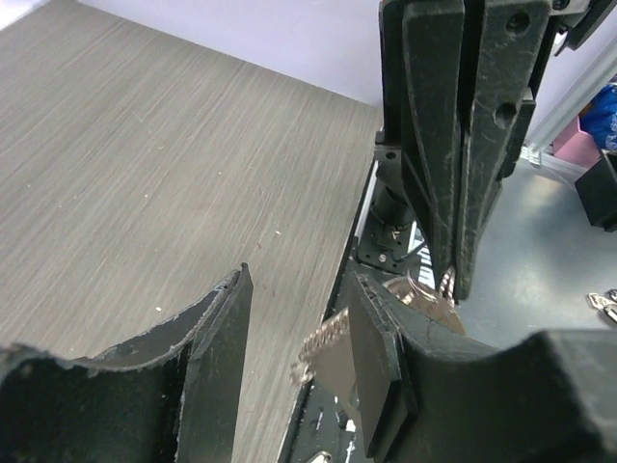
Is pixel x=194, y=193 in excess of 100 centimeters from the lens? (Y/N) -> N
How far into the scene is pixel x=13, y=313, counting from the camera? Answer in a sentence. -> The camera sees pixel x=13, y=313 at a depth of 41.6 centimeters.
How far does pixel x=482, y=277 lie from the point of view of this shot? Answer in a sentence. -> The distance between the lens and pixel x=482, y=277 is 55.3 centimeters.
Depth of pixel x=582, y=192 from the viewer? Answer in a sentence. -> Relative to the camera, pixel x=582, y=192 sits at a depth of 68.2 centimeters.
